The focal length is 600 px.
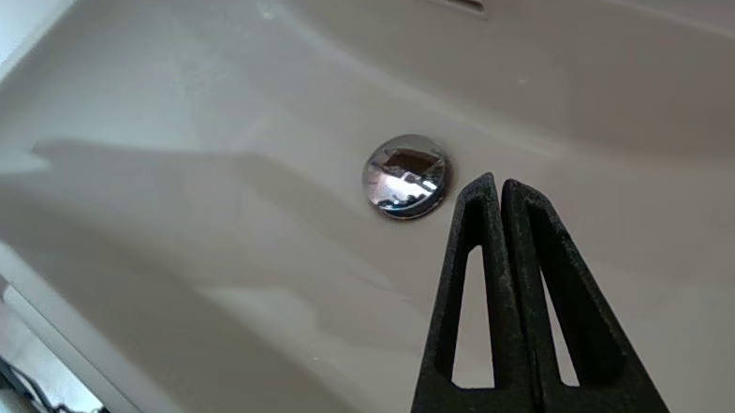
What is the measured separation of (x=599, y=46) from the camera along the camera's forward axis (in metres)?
0.345

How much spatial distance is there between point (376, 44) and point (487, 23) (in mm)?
143

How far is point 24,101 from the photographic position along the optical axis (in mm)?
558

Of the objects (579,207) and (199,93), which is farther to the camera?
(199,93)

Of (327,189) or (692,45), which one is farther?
(327,189)

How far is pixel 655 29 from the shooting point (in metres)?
0.309

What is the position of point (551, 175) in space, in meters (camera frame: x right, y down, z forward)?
(0.132, -0.022, 0.421)

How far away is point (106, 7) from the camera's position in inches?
22.26

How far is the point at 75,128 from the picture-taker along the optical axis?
0.568 m

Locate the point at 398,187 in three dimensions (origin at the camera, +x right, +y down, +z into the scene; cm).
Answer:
(2.5, -1.4, 47.3)

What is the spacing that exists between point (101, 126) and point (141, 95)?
4.4cm

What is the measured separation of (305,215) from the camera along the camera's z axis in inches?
20.12

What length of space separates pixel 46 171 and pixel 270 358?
266mm

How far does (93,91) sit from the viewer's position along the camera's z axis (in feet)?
1.883

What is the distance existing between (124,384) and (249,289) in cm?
16.0

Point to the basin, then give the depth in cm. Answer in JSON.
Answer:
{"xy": [570, 194], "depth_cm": 40.5}

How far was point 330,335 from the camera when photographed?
17.47 inches

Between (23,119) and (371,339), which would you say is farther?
(23,119)
